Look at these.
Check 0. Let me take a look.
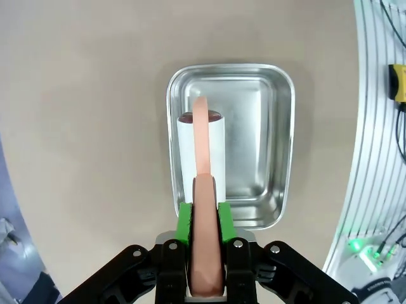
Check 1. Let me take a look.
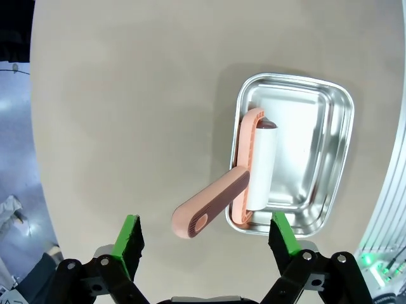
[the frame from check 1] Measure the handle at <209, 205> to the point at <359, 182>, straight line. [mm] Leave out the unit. 246
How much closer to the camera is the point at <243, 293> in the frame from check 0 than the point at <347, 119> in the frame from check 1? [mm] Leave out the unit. 139
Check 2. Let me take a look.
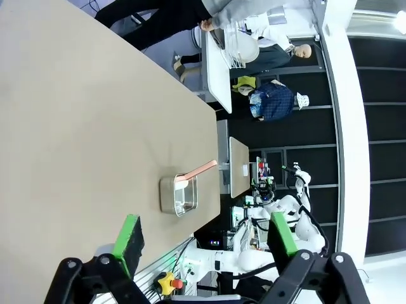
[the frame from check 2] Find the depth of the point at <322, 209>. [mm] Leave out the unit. 4135
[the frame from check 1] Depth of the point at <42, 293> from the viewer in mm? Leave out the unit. 1368
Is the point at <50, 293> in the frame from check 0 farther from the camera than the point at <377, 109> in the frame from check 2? no
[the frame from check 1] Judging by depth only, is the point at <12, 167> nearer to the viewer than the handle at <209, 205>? no
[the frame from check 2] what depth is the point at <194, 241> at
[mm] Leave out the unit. 1233
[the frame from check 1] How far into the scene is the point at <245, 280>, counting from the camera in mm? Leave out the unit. 366
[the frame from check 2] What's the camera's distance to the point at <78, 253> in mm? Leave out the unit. 361
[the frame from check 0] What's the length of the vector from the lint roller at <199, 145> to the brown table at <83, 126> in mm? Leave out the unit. 214
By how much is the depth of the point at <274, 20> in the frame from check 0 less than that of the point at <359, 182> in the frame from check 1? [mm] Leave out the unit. 42
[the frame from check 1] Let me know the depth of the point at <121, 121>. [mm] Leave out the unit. 307
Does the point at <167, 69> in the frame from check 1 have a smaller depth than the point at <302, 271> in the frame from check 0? no
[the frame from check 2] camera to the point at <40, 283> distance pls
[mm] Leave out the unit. 266
